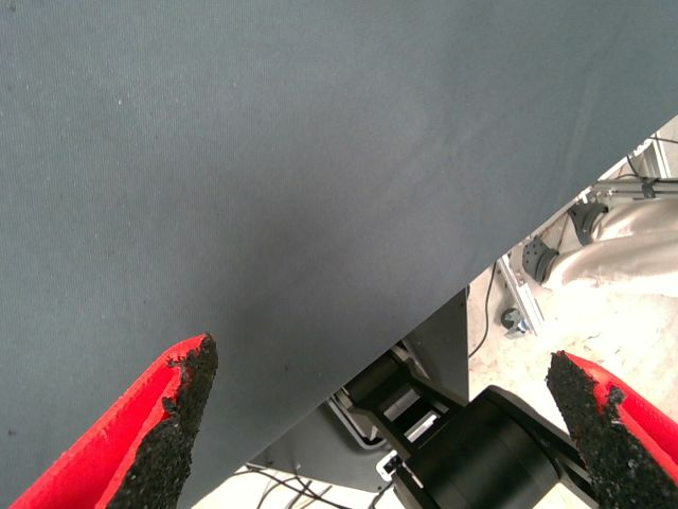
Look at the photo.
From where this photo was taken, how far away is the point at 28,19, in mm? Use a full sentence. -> Relative to the camera, the point at 28,19 sits at a depth of 140 millimetres.
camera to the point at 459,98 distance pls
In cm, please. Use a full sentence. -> From where the picture was taken, the point at 459,98 is about 20.3 centimetres away.
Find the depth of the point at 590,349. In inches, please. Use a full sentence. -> The range from the camera to the point at 590,349 is 53.8 inches.
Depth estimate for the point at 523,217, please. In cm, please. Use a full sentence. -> From where the picture was taken, the point at 523,217 is about 22.7 centimetres away.
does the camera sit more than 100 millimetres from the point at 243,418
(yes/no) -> Yes
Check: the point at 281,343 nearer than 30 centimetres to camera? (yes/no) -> Yes
